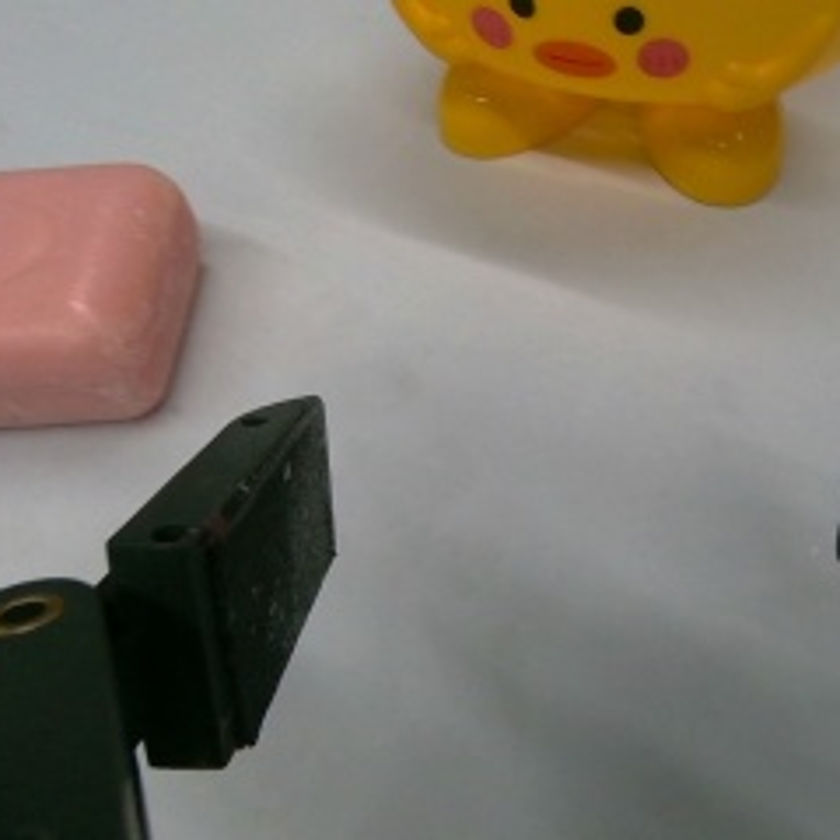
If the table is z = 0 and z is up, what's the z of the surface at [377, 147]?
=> 0.000 metres.
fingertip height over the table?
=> 0.027 metres.
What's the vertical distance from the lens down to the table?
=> 0.126 metres.
